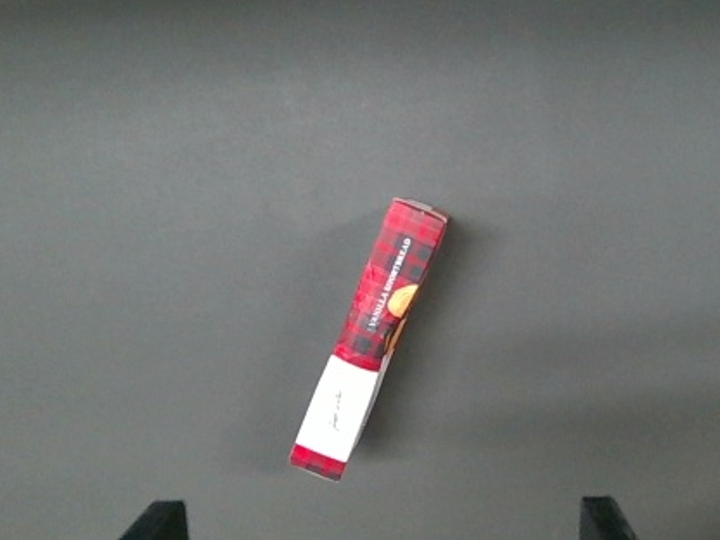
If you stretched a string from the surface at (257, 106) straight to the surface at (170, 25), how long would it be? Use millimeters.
96 mm
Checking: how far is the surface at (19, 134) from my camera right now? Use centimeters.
59.8 cm
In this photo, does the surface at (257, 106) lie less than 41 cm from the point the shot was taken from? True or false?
false
